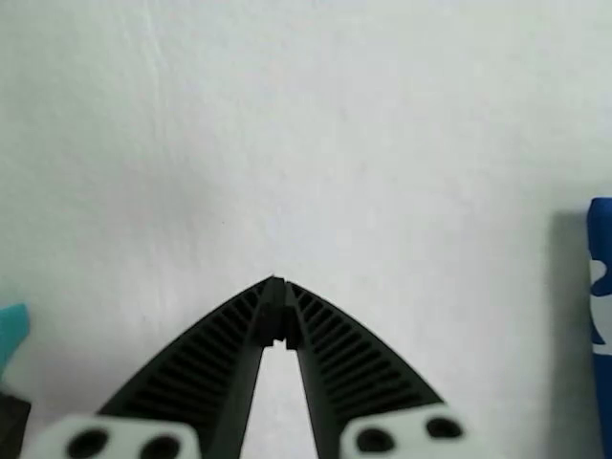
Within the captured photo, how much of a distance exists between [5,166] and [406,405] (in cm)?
17.8

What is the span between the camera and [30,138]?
17.2 centimetres

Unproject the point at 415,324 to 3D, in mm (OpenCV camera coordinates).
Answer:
(44, 38, 174)

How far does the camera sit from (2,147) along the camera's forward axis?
0.569ft

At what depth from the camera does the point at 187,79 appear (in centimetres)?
16.5

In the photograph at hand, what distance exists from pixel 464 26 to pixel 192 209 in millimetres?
123

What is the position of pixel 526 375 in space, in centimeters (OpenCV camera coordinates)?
(8.9, 5.9, 17.5)

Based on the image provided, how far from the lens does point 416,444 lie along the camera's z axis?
7.2 cm

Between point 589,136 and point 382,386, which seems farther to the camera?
point 589,136

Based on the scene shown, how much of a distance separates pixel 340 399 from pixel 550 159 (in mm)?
129

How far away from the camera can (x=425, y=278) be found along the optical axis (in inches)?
6.74

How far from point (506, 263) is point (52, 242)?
0.598ft

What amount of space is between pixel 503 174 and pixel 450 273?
0.140ft

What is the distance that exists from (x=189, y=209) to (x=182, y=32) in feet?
0.219

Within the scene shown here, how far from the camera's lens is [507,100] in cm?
16.0

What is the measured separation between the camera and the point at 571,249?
16.6 cm

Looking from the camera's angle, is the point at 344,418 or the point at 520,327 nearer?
the point at 344,418

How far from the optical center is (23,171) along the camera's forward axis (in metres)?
0.174

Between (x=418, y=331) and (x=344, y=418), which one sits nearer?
(x=344, y=418)

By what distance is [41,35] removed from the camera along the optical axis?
0.166 meters

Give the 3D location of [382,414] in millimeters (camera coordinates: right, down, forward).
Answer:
(14, 34, 80)
